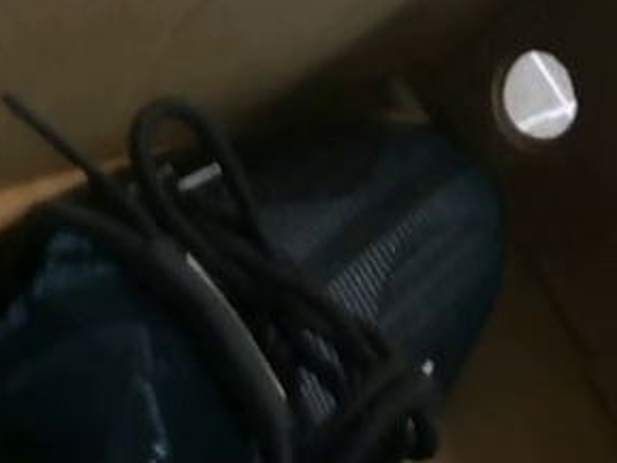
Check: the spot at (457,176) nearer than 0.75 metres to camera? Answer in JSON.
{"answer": true}
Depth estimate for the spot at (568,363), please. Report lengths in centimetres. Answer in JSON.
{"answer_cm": 38.4}
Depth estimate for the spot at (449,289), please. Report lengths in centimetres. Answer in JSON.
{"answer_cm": 31.3}
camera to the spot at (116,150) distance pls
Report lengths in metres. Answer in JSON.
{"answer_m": 0.305}
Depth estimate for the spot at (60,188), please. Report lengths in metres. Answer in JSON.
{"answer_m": 0.302}
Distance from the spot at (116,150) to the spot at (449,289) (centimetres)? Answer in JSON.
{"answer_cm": 8.6}
